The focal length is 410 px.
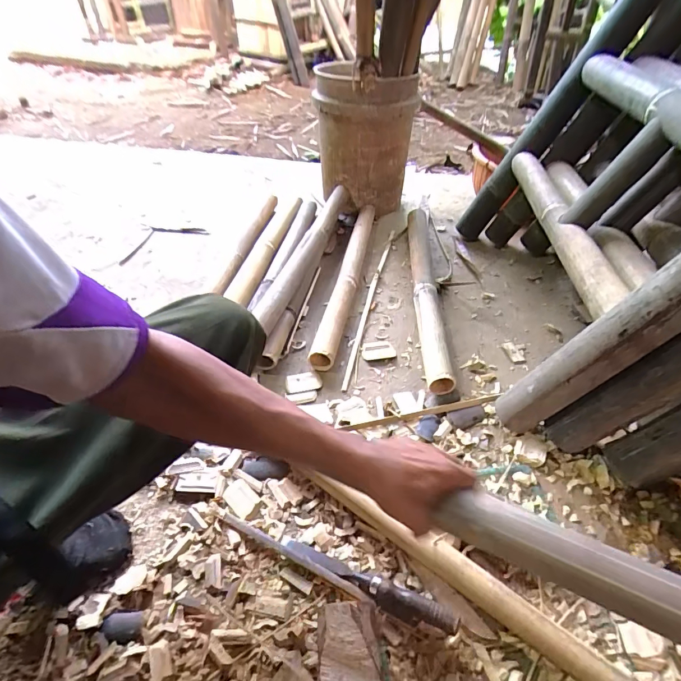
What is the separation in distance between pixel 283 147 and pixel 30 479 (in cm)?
209.3

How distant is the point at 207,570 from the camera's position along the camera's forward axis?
0.541m

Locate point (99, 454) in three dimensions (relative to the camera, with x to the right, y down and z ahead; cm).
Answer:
(-23.3, 11.0, 39.1)

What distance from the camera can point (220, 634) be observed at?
1.601ft

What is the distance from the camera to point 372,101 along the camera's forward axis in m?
1.018

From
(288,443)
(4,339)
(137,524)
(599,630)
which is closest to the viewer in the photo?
(4,339)

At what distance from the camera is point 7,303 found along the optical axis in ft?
0.684

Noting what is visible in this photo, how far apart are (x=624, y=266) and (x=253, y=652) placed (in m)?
0.762

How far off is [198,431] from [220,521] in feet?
0.911

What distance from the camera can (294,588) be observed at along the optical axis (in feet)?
1.726

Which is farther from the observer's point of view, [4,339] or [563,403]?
[563,403]

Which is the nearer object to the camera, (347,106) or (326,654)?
(326,654)

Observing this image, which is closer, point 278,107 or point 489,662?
point 489,662

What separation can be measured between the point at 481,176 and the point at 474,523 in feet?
3.501

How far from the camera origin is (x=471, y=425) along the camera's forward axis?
0.699 meters

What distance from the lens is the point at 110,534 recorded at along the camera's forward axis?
55.8 cm

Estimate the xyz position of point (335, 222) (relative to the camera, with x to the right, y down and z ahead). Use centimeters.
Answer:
(-1.4, -34.7, 119.7)

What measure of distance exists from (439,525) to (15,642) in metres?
0.525

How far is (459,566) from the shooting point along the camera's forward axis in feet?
1.660

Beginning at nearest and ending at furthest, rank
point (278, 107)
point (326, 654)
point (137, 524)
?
point (326, 654)
point (137, 524)
point (278, 107)

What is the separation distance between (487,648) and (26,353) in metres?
0.560

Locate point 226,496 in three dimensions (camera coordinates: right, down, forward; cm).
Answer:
(-17.2, 23.5, 61.1)

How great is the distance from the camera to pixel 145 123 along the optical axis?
237.9 centimetres
